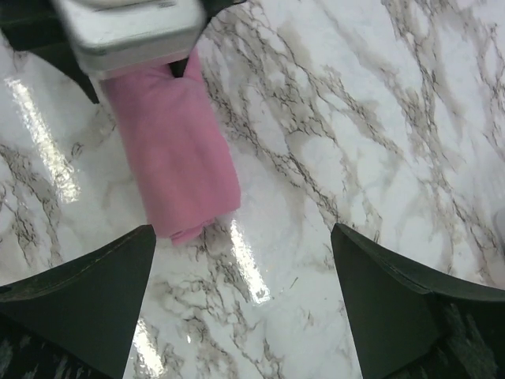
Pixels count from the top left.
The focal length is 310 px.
Q1. Could you work out how far sideways the hand needs to shift to line up with the pink fabric at (176, 148)? No need to be exact. Spell it out.
A1. Left: five centimetres

Q2. How far does the hand have to reach forward to get level with the pink fabric at (176, 148)? No need to be exact. Spell it out.
A2. Nine centimetres

